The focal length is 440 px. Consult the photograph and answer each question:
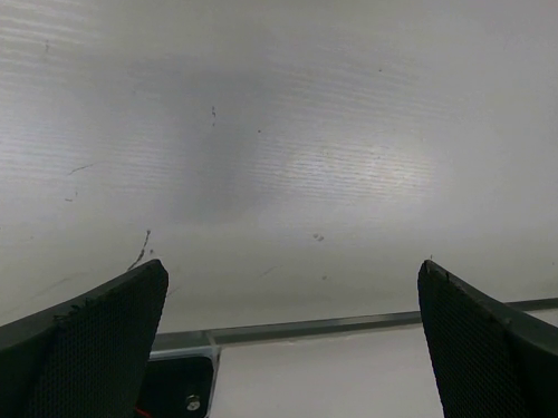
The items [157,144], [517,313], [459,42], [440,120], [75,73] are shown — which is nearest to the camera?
[517,313]

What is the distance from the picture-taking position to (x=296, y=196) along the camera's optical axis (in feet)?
0.970

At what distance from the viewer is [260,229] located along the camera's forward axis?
301 millimetres

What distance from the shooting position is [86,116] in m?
0.234

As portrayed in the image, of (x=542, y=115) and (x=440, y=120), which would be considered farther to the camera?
(x=542, y=115)

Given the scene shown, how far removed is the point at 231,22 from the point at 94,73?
7.3 centimetres

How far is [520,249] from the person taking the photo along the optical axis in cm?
39.8

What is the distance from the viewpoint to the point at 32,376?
0.079 metres

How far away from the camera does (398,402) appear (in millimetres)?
466

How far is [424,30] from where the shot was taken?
0.858 ft

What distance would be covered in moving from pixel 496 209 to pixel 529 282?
0.127 metres

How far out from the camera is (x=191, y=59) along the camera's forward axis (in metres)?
0.234

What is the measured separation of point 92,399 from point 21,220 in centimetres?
18.6

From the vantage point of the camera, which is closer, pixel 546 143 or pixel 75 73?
pixel 75 73

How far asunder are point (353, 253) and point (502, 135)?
145mm

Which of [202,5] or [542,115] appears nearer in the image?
[202,5]

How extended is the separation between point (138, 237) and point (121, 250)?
0.014 m

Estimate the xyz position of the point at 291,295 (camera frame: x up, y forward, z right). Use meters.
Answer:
(-0.068, 0.342, 0.010)

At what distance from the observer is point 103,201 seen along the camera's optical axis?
259 millimetres

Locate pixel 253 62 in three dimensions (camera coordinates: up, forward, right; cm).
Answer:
(8.0, 24.4, -1.3)

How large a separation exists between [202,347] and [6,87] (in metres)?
0.215

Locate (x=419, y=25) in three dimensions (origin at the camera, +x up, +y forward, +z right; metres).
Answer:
(0.110, 0.259, 0.084)

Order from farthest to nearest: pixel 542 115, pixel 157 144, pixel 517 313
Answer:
pixel 542 115 > pixel 157 144 > pixel 517 313
